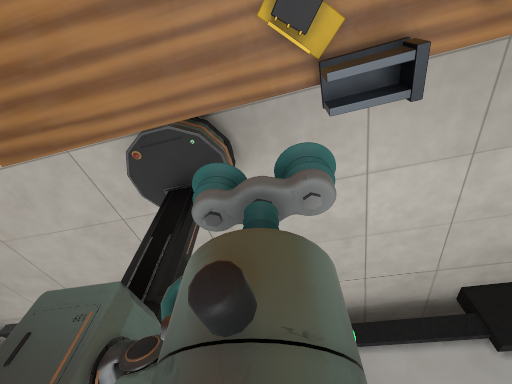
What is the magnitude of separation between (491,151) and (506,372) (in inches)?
69.36

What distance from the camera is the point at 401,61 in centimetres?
34.1

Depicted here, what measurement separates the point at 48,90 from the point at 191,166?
2.615 feet

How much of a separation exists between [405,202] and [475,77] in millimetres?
804

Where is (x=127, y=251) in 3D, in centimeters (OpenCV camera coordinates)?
(-112.2, 52.0, 209.3)

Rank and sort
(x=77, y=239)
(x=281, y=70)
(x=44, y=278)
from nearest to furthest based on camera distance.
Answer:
(x=281, y=70), (x=77, y=239), (x=44, y=278)

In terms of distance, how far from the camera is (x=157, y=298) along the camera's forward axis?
780 mm

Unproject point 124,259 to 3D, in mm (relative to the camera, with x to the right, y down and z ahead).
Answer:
(-1188, 610, 2165)

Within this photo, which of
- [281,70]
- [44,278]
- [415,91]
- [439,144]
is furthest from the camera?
[44,278]

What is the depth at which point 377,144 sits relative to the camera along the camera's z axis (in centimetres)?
141.1

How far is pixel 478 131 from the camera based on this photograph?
134.5cm

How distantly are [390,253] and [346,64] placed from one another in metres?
2.04

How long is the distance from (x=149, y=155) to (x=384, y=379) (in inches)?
98.10

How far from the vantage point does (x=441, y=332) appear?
2.08 metres

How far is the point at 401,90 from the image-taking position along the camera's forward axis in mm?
368

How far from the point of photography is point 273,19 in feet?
1.21

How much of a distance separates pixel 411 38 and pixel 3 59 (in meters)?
0.69

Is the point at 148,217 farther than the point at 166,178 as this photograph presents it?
Yes

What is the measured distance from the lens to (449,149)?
55.76 inches

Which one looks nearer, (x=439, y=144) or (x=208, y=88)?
(x=208, y=88)

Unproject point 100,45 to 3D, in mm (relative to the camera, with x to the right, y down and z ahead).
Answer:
(-261, -246, 402)

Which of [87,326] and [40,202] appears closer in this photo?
[87,326]

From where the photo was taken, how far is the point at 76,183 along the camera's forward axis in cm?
165.4
